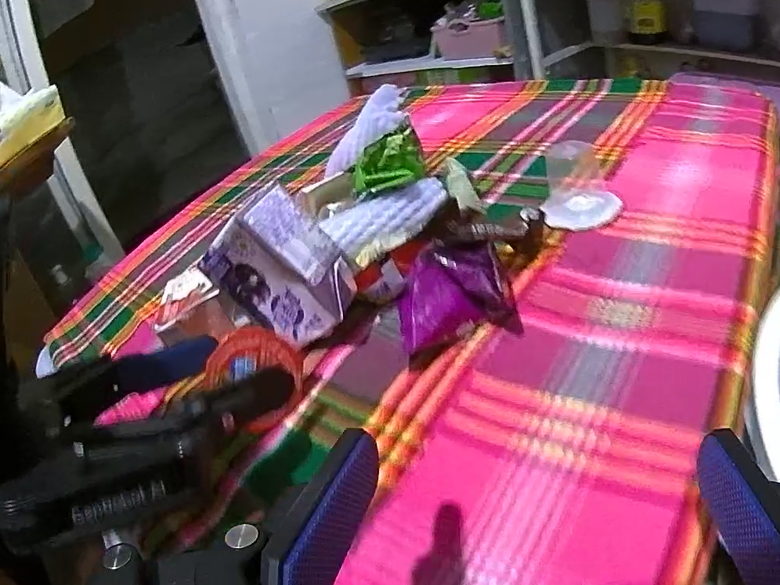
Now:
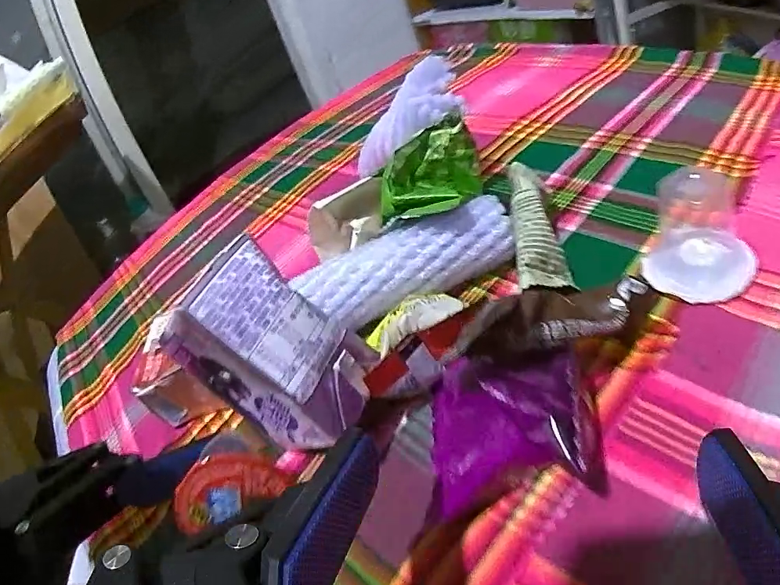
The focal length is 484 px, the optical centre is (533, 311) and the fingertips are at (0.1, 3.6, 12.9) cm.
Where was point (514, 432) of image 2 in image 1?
[456, 288]
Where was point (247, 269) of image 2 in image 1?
[280, 200]
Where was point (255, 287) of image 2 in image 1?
[286, 210]
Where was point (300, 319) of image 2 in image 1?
[314, 233]
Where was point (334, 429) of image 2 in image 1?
[333, 309]
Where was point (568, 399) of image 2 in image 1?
[491, 268]
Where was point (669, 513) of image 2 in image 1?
[566, 340]
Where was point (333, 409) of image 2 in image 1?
[333, 295]
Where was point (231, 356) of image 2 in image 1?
[266, 254]
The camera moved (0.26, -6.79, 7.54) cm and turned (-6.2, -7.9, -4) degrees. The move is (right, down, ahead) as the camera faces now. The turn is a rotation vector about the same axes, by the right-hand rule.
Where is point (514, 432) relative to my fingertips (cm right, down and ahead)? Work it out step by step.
Same point in image 1: (456, 288)
Lens distortion: small
Corrected for the turn = (456, 288) rotated by (6.2, 7.9, 4) degrees = (527, 233)
Parallax in y = 233 - 432 = -199 px
Pixels from centre = 233 - 311 = -78 px
Depth = (focal length × move down - pixels from centre × move ahead) / parallax = (484 × (-6.79) - (-78) × 7.54) / (-199) = (-3286.36 - (-588.12)) / (-199) = -2698.24 / (-199) = 13.6 cm
Right of the camera = (x - centre x) × depth / focal length = (514 - 533) × 13.6 / 484 = -0.5 cm
Down from the camera = (y - centre y) × depth / focal length = (432 - 311) × 13.6 / 484 = 3.4 cm
Offset = (right, down, depth) - fingertips = (-0.5, 3.4, 13.6) - (0.1, 3.6, 12.9) = (-0.6, -0.2, 0.7) cm
If I closed now, would that point be between the fingertips? maybe
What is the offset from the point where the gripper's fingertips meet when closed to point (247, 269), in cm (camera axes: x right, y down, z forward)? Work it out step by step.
Same point in image 1: (280, 200)
Lens distortion: too large to triangulate
Depth by eye ≈ 12.9 cm
Right of the camera ≈ -8.8 cm
Down from the camera ≈ -1.3 cm
Offset = (right, down, depth) - fingertips = (-8.8, -1.3, 12.9) - (0.1, 3.6, 12.9) = (-8.9, -4.9, 0.0) cm
If I closed now, would that point be between the fingertips? no
